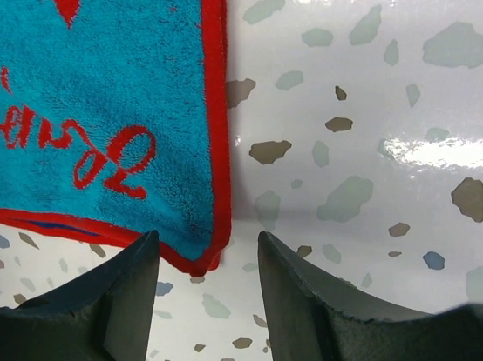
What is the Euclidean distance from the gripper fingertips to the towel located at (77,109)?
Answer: ~9.3 centimetres.
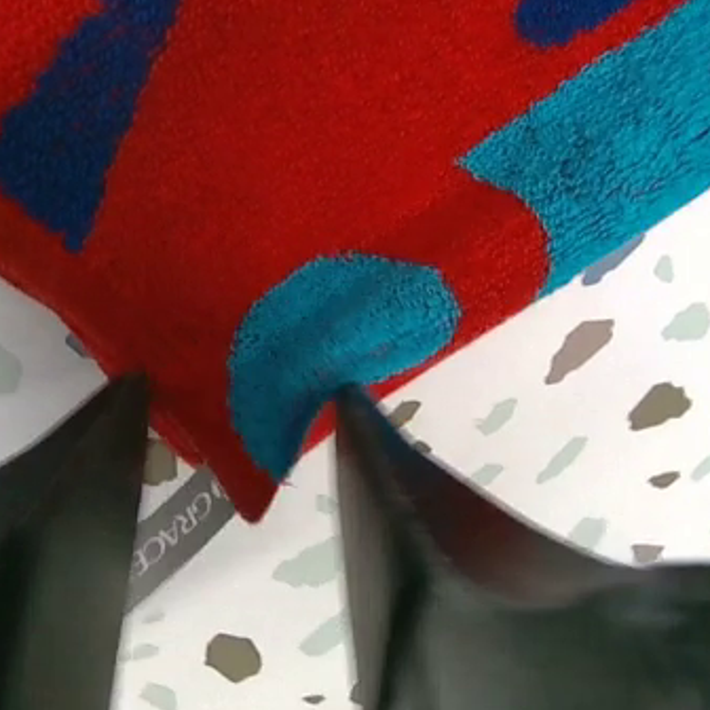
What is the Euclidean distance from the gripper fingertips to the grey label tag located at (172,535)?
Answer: ~5.3 centimetres.
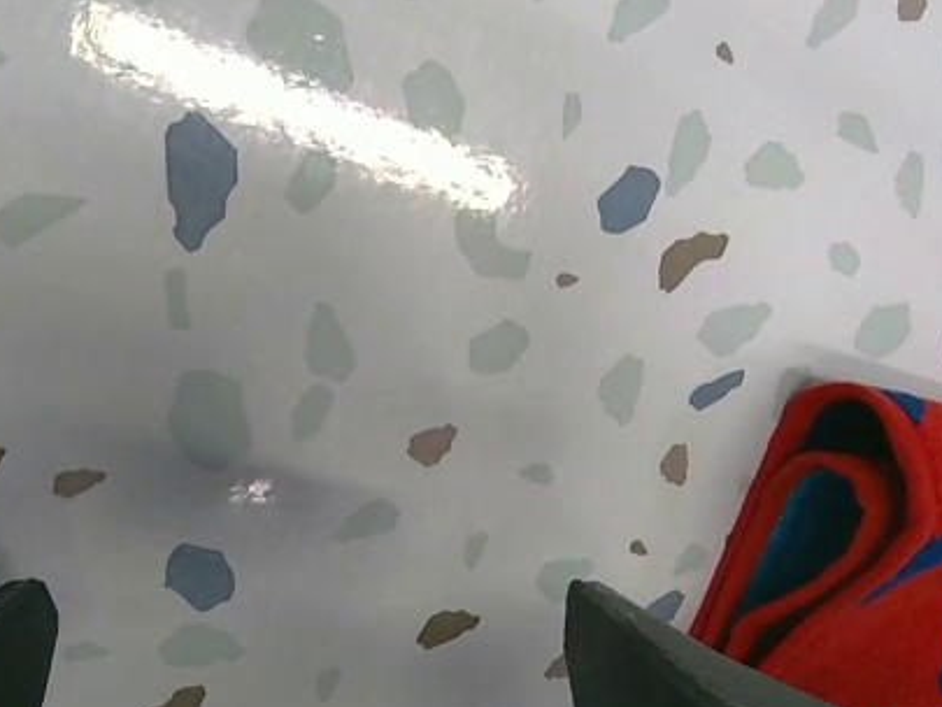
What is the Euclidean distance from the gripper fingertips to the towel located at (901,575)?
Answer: ~14.7 centimetres.
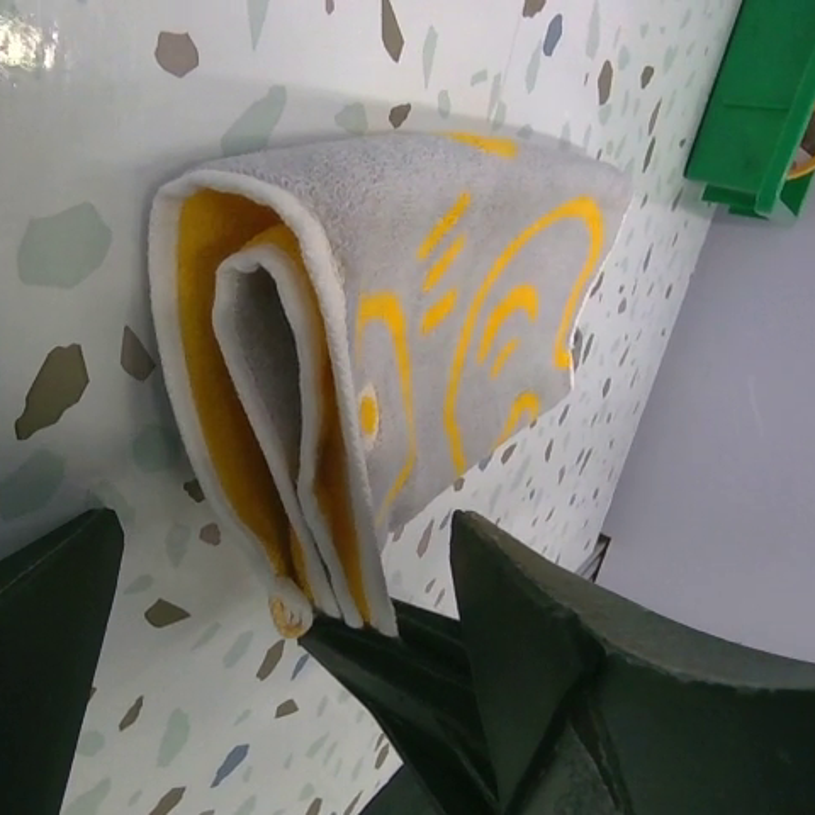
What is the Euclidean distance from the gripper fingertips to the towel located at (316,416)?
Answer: ~3.1 centimetres.
